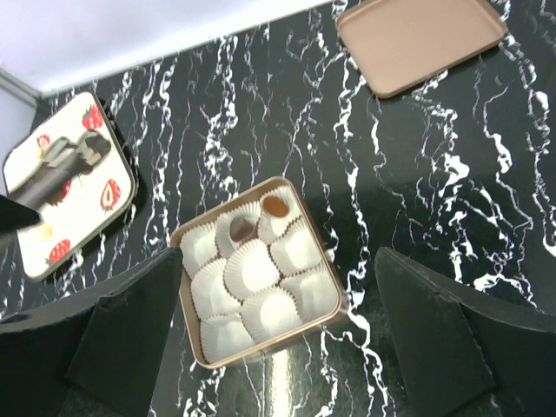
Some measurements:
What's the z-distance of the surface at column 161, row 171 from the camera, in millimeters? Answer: Along the camera's viewing axis, the surface at column 161, row 171 is 583 millimeters out.
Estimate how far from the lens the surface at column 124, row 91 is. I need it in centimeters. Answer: Along the camera's viewing axis, the surface at column 124, row 91 is 69.6 centimeters out.
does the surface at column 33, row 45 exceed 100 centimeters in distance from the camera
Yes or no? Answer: No.
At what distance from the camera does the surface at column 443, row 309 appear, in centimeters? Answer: The distance from the camera to the surface at column 443, row 309 is 8.7 centimeters.
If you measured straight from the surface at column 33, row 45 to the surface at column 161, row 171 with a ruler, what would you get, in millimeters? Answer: The actual distance between the surface at column 33, row 45 and the surface at column 161, row 171 is close to 435 millimeters.
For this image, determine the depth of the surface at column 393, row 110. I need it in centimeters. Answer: Along the camera's viewing axis, the surface at column 393, row 110 is 46.9 centimeters out.
